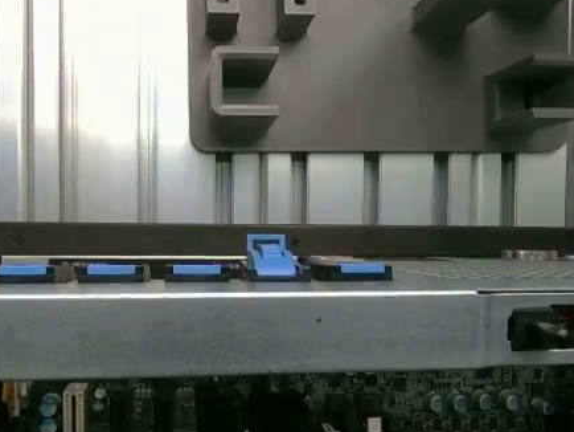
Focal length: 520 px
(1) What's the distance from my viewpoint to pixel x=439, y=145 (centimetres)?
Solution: Pixel x=439, y=145 appears at a camera distance of 29.7 cm.
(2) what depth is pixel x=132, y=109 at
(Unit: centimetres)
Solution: The camera sees pixel x=132, y=109 at a depth of 27.0 cm.
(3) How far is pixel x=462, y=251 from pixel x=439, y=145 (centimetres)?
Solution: The direct distance between pixel x=462, y=251 and pixel x=439, y=145 works out to 6.0 cm.
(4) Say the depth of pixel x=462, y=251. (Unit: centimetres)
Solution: In camera coordinates, pixel x=462, y=251 has a depth of 28.0 cm.
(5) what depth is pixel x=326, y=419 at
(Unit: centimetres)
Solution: The camera sees pixel x=326, y=419 at a depth of 26.1 cm.
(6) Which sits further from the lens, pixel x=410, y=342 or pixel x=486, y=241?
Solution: Given pixel x=486, y=241 and pixel x=410, y=342, the farther one from the lens is pixel x=486, y=241.
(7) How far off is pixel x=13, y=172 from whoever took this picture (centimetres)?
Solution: From where the picture was taken, pixel x=13, y=172 is about 25.8 cm away.
